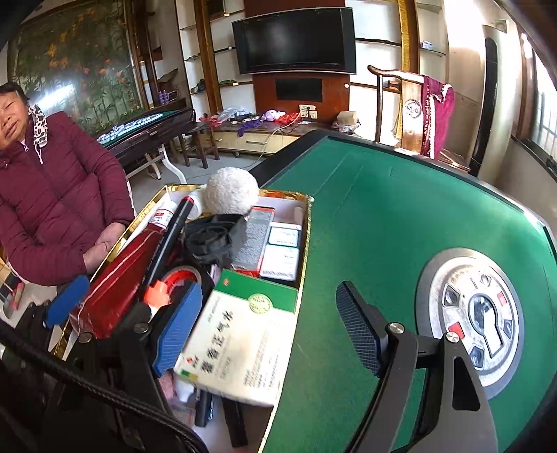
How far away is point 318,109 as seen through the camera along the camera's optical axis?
1813mm

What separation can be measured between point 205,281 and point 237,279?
2.6cm

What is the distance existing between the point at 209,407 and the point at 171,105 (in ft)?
9.917

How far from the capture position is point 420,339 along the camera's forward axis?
2.44 inches

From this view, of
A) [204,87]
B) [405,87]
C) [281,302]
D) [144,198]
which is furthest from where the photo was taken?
[204,87]

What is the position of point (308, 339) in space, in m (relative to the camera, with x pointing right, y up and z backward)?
(0.038, -0.100, -0.176)

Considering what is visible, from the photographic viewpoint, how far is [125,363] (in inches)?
1.94

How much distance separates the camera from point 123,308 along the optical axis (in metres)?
0.137

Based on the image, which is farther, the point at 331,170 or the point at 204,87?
the point at 204,87

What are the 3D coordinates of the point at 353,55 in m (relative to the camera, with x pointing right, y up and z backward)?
(0.714, 1.426, -1.230)

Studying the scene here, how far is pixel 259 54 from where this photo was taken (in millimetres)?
1580

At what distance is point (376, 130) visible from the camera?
2.683ft

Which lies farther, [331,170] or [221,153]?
[221,153]

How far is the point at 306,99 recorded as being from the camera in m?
1.793

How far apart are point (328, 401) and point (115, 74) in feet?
10.388

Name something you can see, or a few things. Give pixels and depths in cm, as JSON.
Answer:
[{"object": "green-and-white medicine carton", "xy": [240, 341], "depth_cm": 12.8}, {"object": "gold-rimmed box", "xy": [306, 223], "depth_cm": 22.7}]

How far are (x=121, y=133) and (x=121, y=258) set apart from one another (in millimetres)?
1450

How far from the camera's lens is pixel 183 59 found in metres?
1.828
